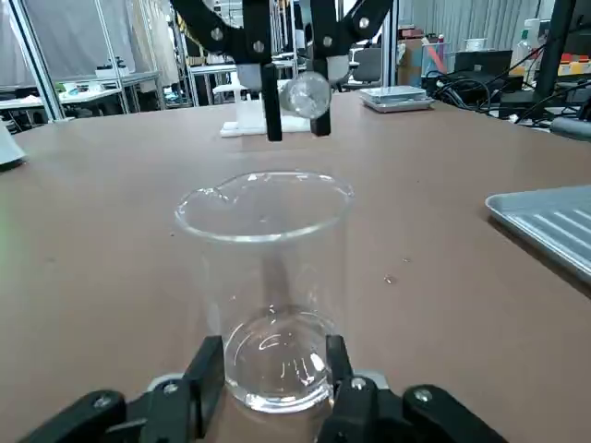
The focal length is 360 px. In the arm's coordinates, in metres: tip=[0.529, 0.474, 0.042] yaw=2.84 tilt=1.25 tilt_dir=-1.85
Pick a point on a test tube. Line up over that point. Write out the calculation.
Test tube: pixel (306, 94)
Going straight down, the gripper lands at: (283, 400)
Gap right in the picture ≈ 0.020 m
Gap up in the picture ≈ 0.137 m
Picture right, in the arm's axes = (cos(yaw), sin(yaw)) = (cos(2.84), sin(2.84)) = (-0.955, 0.297)
Picture up, in the arm's axes = (-sin(yaw), cos(yaw)) = (-0.297, -0.955)
Move = gap right × picture right + gap up × picture up = 0.020 × (-0.955, 0.297) + 0.137 × (-0.297, -0.955) = (-0.060, -0.125) m
New position = tip + move = (0.529, 0.474) + (-0.060, -0.125) = (0.469, 0.349) m
Distance to move = √((-0.060)² + (-0.125)²) = 0.139 m
Lined up to begin with (within 0.02 m)? 0.139 ≥ 0.02, so no
